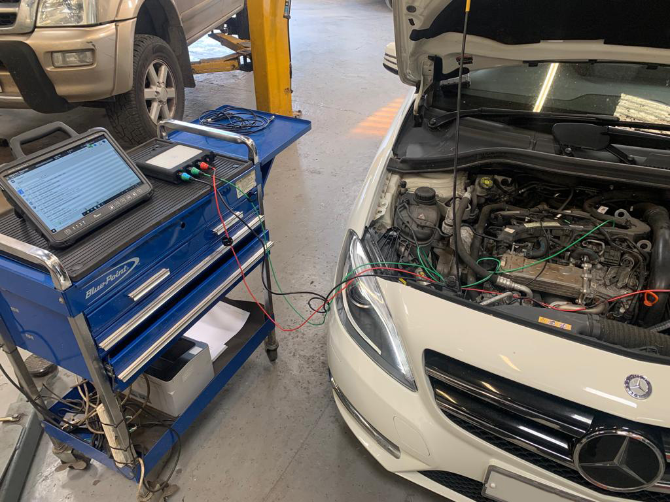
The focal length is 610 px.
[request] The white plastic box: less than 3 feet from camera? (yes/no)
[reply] No.
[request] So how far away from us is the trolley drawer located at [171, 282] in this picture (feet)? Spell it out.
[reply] Five feet.
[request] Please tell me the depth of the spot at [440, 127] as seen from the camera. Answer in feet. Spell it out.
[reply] Seven feet.
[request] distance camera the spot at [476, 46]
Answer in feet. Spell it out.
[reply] Seven feet.
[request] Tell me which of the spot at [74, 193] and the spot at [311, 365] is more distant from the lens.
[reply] The spot at [311, 365].
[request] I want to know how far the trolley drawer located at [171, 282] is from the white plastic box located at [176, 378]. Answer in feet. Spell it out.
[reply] One foot.
